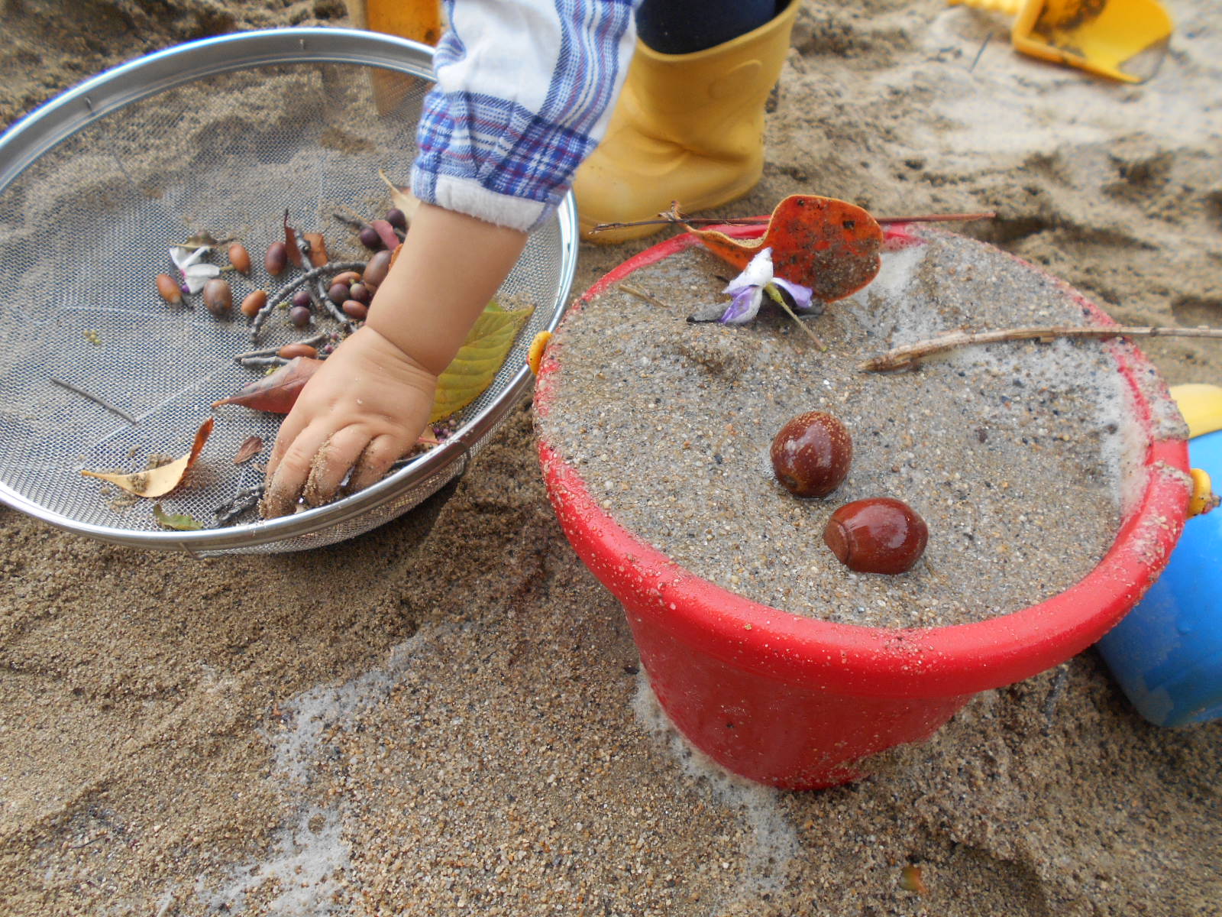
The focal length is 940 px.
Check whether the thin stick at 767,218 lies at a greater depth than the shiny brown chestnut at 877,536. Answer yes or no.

Yes.

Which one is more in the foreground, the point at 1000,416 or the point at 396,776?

point at 1000,416

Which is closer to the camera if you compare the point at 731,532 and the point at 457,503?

point at 731,532

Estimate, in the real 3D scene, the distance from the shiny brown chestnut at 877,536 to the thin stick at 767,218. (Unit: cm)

14.4

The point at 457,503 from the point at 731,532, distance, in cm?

18.3

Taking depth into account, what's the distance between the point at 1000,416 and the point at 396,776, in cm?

24.8

